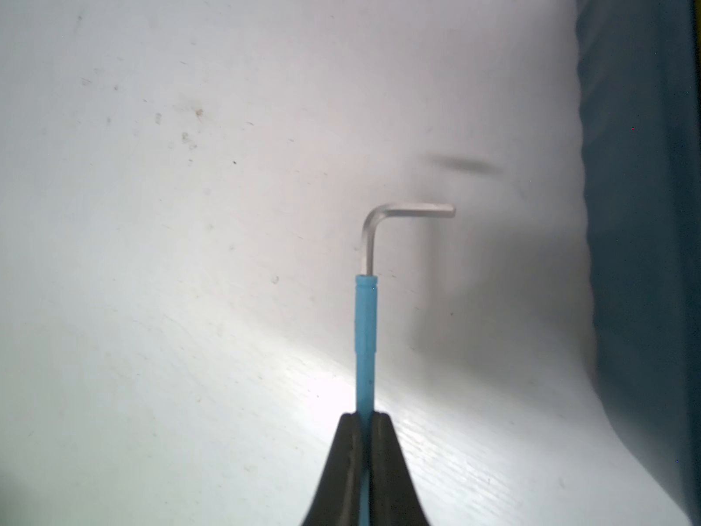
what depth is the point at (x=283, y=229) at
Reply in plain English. The point at (x=283, y=229) has a depth from the camera of 15.3 cm.
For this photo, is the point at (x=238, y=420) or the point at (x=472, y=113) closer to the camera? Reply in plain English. Depth-wise, of the point at (x=238, y=420) and the point at (x=472, y=113), the nearer is the point at (x=472, y=113).
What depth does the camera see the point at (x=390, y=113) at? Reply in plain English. The point at (x=390, y=113) sits 14.0 cm from the camera.
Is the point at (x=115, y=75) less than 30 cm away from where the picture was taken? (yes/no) yes
